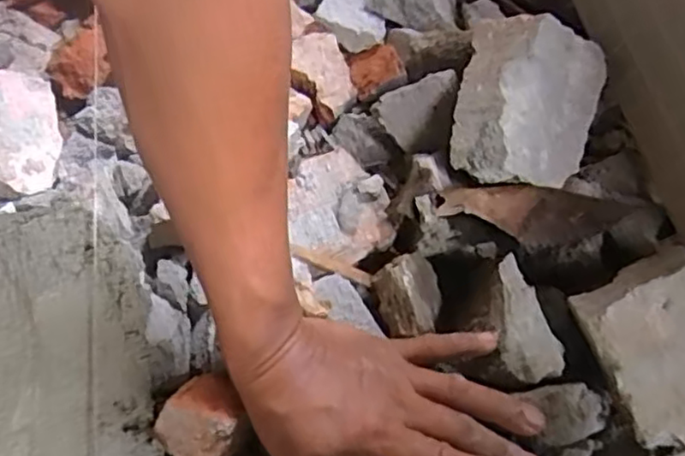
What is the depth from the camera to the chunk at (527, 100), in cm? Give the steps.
Edges: (529, 14), (529, 184)
True size across the view ≈ 11.0 cm
Size in the image = 184 − 14 = 170 px
Focal length ≈ 660 px
Depth = focal length × true size ÷ size in the image = 660 × 11.0 ÷ 170 = 42.7 cm
